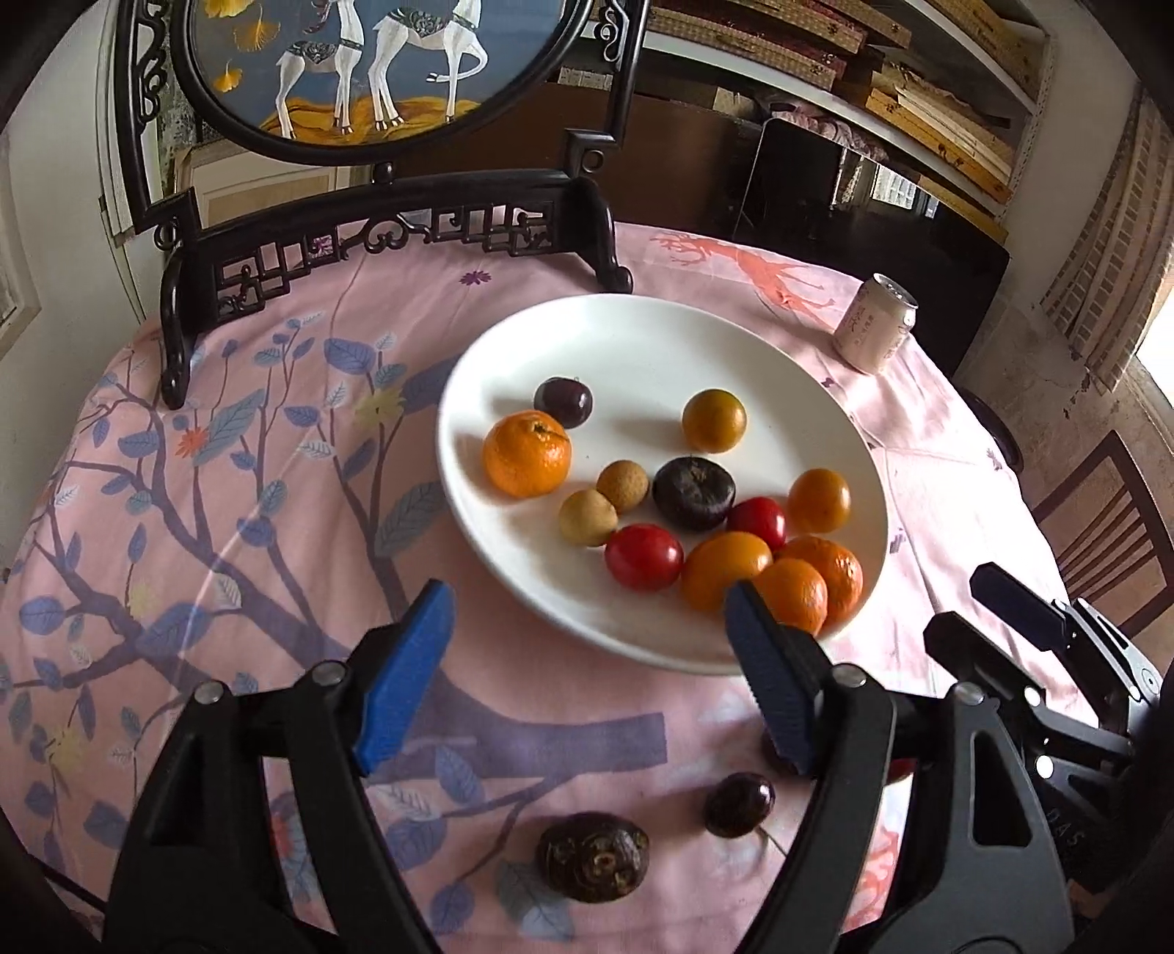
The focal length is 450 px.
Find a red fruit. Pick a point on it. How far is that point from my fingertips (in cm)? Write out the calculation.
Where the fingertips would meet: at (586, 583), depth ≈ 13.1 cm
Red fruit: at (644, 557), depth ≈ 17.8 cm
Forward = object depth - fingertip depth = 17.8 - 13.1 = 4.7 cm
Right of the fingertips ≈ 2.3 cm
Down from the fingertips ≈ 0.2 cm
Straight-line distance = √(forward² + right² + down²) = √(4.7² + 2.3² + 0.2²) = 5.2 cm
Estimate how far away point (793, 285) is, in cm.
47.6
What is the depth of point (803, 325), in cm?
41.0
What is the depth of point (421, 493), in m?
0.210
